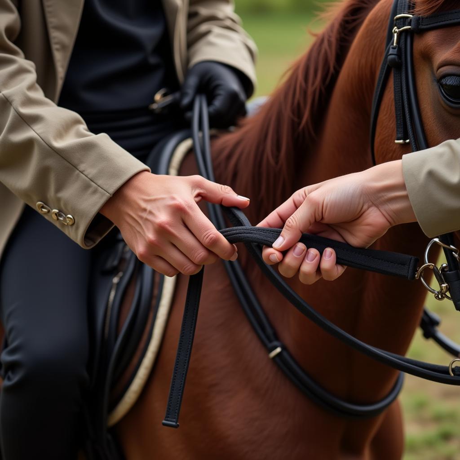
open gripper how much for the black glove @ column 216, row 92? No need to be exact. 10 centimeters.
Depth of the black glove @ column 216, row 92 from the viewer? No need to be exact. 132 centimeters.
